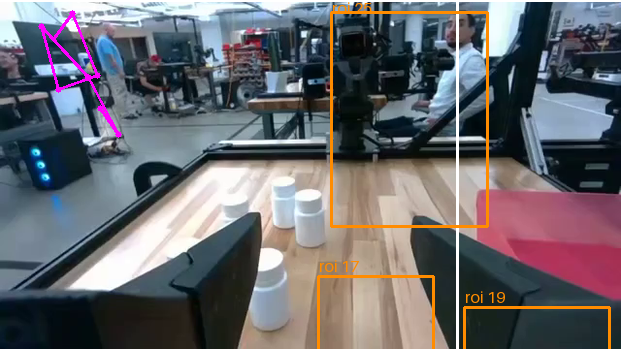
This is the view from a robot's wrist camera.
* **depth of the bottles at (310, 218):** 41 centimetres
